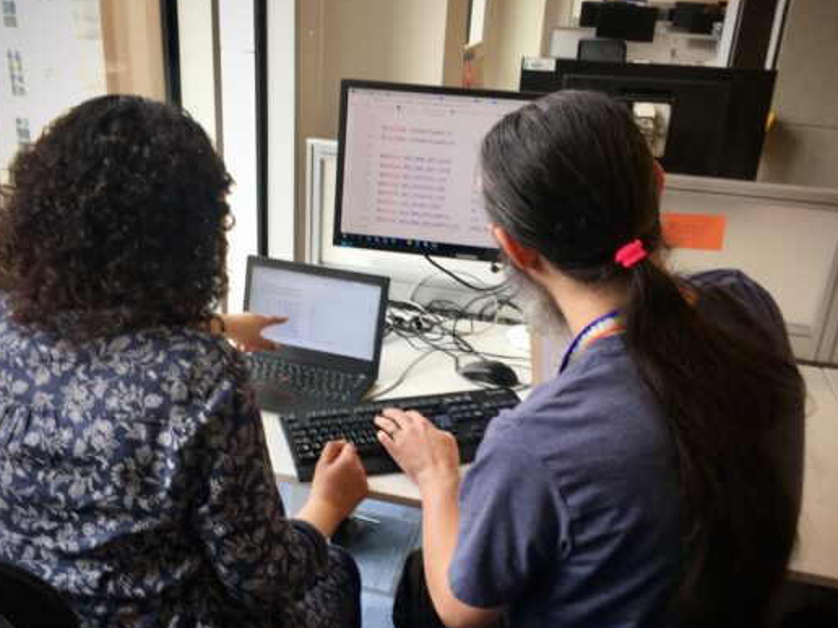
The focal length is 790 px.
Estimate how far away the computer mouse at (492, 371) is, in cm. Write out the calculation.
Endpoints: (458, 368), (518, 381)
Real size ≈ 12.2 cm
Size in pixels = √((518 − 458)² + (381 − 368)²) = 61 px
Distance from the camera = focal length × real size ÷ size in pixels = 790 × 12.2 ÷ 61 = 158.0 cm
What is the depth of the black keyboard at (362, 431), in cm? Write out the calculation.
Endpoints: (283, 434), (519, 401)
Real size ≈ 39.3 cm
Size in pixels = √((519 − 283)² + (434 − 401)²) = 238 px
Distance from the camera = focal length × real size ÷ size in pixels = 790 × 39.3 ÷ 238 = 130.4 cm
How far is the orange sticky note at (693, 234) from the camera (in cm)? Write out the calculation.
Endpoints: (662, 228), (725, 231)
Real size ≈ 13.1 cm
Size in pixels = √((725 − 662)² + (231 − 228)²) = 63 px
Distance from the camera = focal length × real size ÷ size in pixels = 790 × 13.1 ÷ 63 = 164.3 cm
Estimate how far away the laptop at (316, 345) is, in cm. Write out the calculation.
Endpoints: (295, 262), (295, 413)
Real size ≈ 29.1 cm
Size in pixels = 413 − 262 = 151 px
Distance from the camera = focal length × real size ÷ size in pixels = 790 × 29.1 ÷ 151 = 152.2 cm
